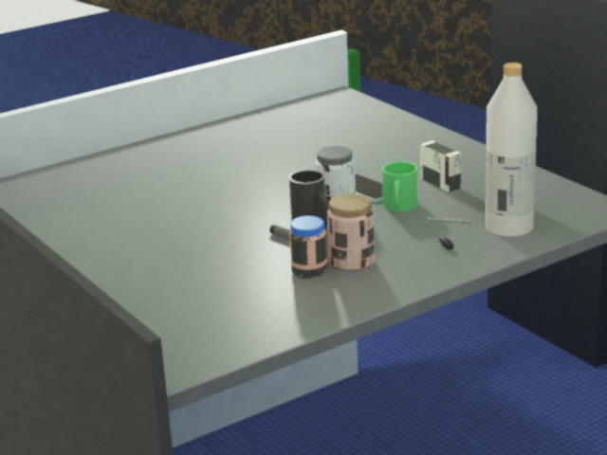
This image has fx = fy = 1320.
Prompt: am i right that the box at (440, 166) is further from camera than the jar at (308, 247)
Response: Yes

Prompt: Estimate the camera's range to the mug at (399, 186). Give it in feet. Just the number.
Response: 8.2

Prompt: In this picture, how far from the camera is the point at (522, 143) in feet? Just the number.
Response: 7.7

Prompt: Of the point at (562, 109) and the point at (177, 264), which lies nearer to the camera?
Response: point at (177, 264)

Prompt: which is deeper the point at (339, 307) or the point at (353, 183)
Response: point at (353, 183)

